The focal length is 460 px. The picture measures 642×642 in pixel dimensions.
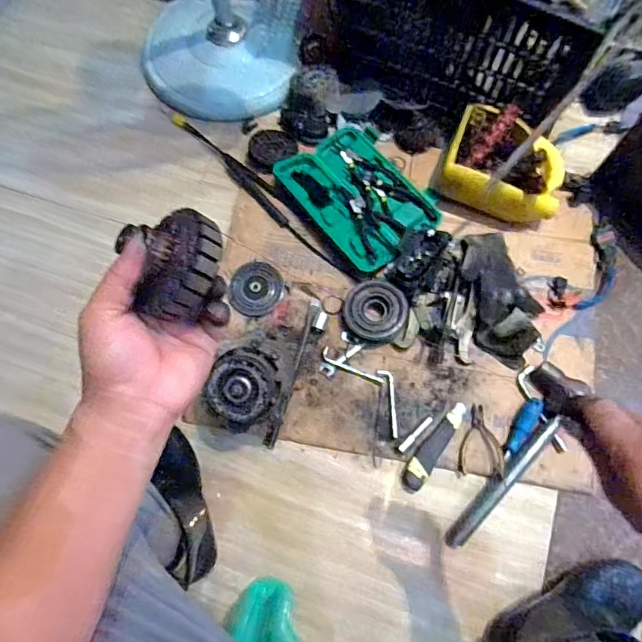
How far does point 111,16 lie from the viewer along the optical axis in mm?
1131

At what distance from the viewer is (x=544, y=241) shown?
0.90m

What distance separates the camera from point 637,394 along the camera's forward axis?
797 mm

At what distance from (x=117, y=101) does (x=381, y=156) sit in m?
0.61

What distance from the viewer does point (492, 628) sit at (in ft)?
2.25

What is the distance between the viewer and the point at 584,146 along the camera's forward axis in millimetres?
970

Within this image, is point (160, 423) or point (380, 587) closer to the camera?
point (160, 423)

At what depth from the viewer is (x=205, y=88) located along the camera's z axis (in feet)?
3.42

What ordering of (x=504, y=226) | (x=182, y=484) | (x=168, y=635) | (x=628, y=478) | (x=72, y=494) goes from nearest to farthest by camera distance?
(x=72, y=494) → (x=628, y=478) → (x=168, y=635) → (x=182, y=484) → (x=504, y=226)

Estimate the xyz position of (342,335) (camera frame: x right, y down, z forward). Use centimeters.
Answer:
(3.9, 2.6, 82.8)

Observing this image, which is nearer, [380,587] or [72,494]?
[72,494]

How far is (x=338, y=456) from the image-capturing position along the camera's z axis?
77.3 centimetres

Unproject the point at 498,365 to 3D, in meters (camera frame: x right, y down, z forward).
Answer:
(0.313, 0.078, 0.807)

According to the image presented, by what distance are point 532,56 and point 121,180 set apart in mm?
855

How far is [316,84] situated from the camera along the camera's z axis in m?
0.96

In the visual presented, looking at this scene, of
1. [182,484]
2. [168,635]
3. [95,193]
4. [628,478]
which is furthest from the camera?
[95,193]

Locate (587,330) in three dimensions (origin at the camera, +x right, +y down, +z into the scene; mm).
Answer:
(474, 17, 818)

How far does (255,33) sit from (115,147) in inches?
16.21

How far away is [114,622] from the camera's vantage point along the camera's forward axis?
0.34 metres

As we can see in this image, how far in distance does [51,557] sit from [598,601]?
711mm

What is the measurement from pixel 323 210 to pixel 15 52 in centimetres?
81.6

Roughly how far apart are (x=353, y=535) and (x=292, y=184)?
0.65 meters

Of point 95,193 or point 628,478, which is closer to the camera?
point 628,478
